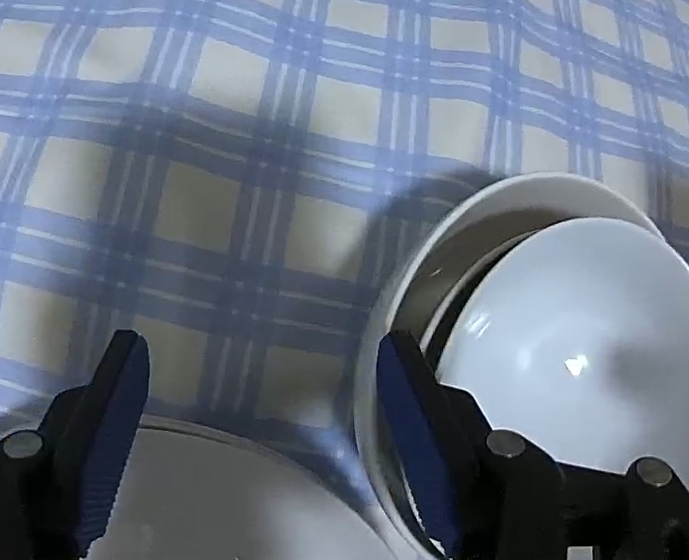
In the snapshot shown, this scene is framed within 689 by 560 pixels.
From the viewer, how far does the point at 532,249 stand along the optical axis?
0.470ft

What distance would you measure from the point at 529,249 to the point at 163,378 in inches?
5.02

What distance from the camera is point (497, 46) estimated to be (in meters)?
0.23

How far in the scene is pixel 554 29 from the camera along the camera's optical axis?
24.7 cm

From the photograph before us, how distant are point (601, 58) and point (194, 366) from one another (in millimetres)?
261

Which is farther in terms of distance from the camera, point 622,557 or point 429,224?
point 429,224

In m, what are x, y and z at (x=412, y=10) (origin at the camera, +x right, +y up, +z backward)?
(0.036, 0.127, -0.229)

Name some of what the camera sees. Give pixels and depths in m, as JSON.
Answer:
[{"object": "blue checked cloth", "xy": [101, 79], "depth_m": 0.184}]

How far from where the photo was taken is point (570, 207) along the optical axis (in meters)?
0.17

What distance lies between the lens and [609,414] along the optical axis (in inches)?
6.57

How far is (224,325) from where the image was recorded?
0.18 m

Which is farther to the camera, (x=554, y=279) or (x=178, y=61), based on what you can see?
(x=178, y=61)

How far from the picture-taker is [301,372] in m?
0.19

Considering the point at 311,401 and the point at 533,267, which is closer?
the point at 533,267

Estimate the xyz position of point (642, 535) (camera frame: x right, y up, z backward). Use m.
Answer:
(0.046, -0.040, -0.064)

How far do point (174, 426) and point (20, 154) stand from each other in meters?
0.12

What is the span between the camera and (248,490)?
0.516 feet

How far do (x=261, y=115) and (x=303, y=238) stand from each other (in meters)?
0.05
